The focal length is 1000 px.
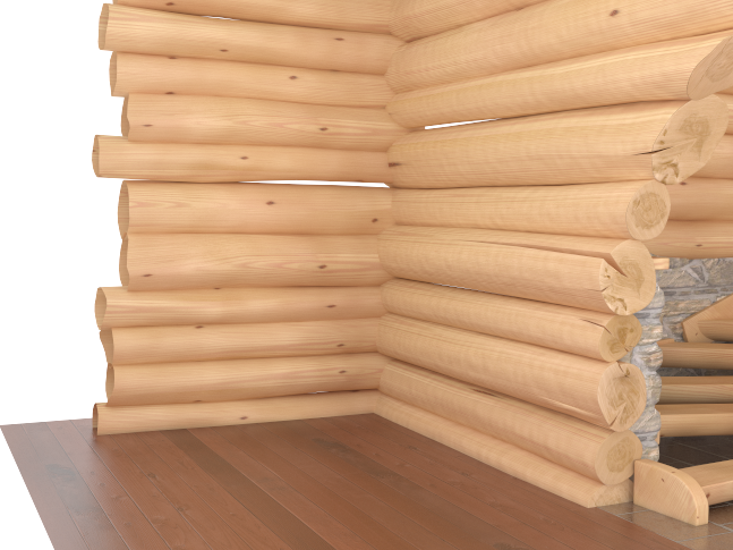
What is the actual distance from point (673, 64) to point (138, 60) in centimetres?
422

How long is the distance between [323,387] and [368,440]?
3.20 feet

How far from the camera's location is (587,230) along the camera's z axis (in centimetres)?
627

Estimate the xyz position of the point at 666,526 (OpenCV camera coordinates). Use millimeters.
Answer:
(1715, 1437, 5693)

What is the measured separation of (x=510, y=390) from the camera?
6.91 meters

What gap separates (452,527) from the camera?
18.6ft

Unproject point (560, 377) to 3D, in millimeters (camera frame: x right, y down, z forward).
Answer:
(1218, 641, 6281)

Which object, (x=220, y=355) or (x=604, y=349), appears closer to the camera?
(x=604, y=349)

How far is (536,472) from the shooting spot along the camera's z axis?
6.55 m

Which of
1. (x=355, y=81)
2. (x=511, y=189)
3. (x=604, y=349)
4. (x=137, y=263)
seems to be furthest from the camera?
(x=355, y=81)

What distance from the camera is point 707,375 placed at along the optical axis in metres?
8.07

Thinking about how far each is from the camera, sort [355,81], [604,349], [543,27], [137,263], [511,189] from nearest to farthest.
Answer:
[604,349], [543,27], [511,189], [137,263], [355,81]

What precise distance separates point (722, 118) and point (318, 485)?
336cm

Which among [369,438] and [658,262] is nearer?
[658,262]

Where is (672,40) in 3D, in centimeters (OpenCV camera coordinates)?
(171, -131, 551)

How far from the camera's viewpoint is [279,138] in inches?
326

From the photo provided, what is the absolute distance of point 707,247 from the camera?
786cm

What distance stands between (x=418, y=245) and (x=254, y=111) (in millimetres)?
1713

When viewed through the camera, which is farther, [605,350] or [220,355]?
[220,355]

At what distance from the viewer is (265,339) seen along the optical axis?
8.36 meters

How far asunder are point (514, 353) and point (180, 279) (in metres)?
2.78

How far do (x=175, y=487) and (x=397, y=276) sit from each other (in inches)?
115

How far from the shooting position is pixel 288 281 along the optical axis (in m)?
8.40
